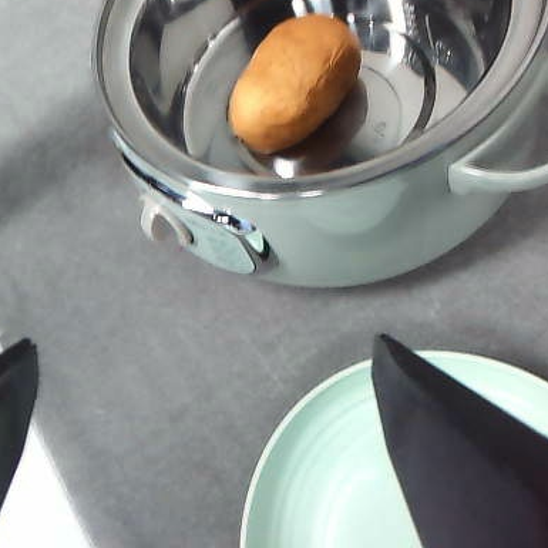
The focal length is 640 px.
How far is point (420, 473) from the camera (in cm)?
10.3
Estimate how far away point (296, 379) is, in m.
0.39
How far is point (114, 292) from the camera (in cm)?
45.2
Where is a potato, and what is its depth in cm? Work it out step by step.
Location: (301, 71)
Endpoints: (247, 144), (340, 20)
Size in pixels = √((340 − 247)² + (144 − 20)²) = 155 px
Physical size ≈ 9.0 cm
Depth = focal length × physical size ÷ size in pixels = 640 × 9.0 ÷ 155 = 37.2 cm
